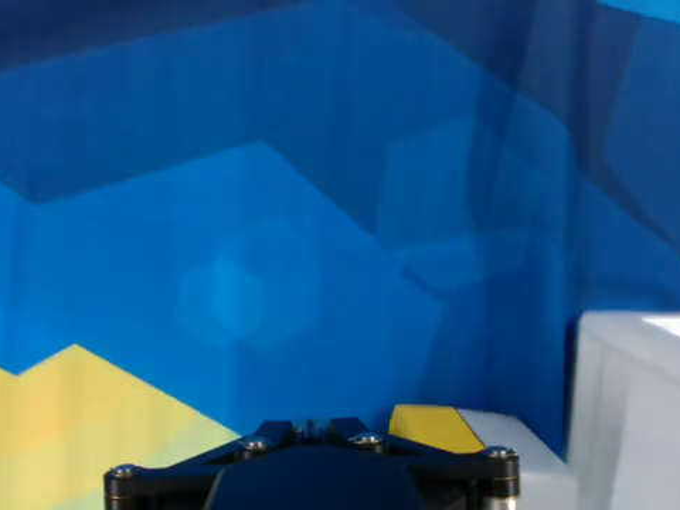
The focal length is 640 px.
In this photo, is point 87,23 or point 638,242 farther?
point 638,242

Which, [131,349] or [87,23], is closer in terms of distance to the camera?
[87,23]

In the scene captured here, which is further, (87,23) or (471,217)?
(471,217)

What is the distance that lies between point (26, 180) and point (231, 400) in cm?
14.3

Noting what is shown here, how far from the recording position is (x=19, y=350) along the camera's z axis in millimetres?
305

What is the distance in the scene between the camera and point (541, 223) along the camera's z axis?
31.4cm

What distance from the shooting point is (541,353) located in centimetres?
32.5

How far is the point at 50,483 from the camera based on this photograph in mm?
319

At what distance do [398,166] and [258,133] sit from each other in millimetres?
68

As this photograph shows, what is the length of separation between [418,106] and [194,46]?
0.106m

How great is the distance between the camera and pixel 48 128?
0.287 m

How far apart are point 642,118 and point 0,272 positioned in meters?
0.314

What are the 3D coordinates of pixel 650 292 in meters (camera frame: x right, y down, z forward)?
(0.158, 0.019, 0.331)

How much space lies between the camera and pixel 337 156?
0.995 feet

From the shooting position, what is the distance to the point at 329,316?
1.041 ft

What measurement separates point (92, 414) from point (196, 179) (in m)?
0.129

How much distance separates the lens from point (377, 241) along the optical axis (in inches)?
12.31

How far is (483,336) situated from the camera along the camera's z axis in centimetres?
32.6

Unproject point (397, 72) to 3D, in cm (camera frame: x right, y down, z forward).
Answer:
(2.6, -8.4, 29.9)

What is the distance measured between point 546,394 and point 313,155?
0.551ft

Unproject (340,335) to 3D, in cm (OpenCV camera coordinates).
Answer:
(0.0, 4.0, 31.9)
